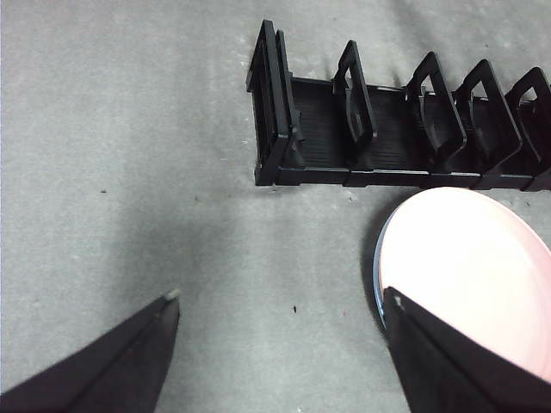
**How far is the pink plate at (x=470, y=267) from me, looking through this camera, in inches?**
14.7 inches

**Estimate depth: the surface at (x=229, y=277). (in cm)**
31.3 centimetres

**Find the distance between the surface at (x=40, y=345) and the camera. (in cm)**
26.1 centimetres

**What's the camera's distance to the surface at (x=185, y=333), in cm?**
28.7 centimetres

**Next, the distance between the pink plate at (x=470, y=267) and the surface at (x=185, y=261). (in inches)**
10.4 inches

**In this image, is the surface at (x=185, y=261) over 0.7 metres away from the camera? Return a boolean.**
false

